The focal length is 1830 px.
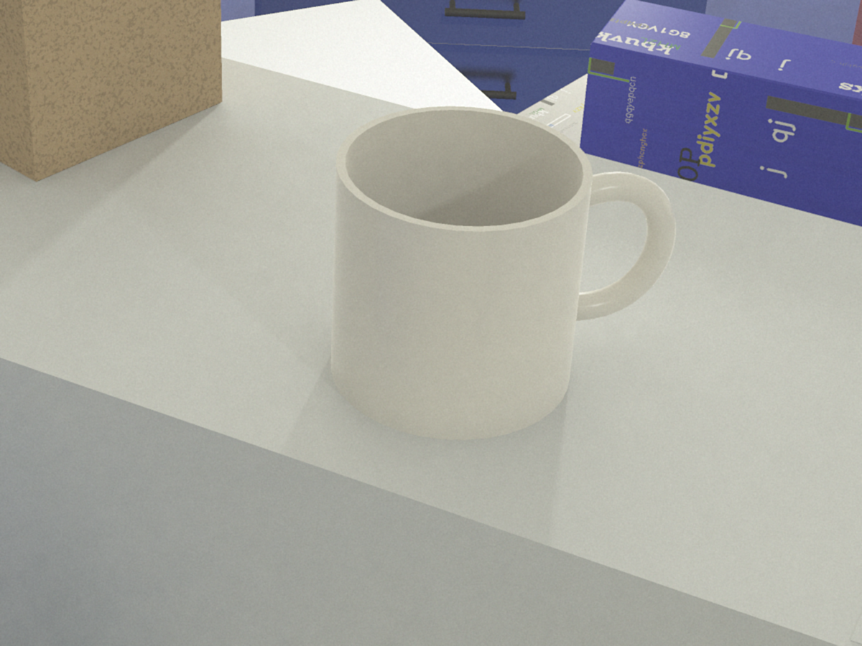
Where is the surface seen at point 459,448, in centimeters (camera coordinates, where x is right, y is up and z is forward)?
(0.9, -4.1, 60.2)

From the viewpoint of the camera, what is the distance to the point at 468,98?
4.634 feet

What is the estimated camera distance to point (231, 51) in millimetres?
1460

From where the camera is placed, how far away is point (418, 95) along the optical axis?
141.2 cm

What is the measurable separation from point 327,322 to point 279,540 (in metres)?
0.087

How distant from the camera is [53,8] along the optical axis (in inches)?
27.60

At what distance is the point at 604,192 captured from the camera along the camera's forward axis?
0.611 metres

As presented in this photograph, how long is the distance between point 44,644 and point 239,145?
219 millimetres

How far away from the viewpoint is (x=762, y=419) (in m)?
0.624

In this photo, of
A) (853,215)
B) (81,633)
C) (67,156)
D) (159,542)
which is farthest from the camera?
(853,215)

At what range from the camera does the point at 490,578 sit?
1.907 feet

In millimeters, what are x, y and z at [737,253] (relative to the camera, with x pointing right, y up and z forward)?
(120, 27, 714)

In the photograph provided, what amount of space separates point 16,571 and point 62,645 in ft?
0.114

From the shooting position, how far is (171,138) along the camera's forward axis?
2.520 ft

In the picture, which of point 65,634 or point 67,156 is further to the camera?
point 67,156

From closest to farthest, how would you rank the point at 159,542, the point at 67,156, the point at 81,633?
the point at 159,542 → the point at 81,633 → the point at 67,156

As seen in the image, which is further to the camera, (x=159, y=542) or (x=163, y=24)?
(x=163, y=24)

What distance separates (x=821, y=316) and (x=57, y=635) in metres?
0.312

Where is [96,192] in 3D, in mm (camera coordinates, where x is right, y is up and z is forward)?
(-133, 52, 728)

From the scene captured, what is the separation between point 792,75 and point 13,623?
401 millimetres

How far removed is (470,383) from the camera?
0.593 m

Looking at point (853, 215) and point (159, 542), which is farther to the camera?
point (853, 215)

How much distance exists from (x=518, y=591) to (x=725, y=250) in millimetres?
198
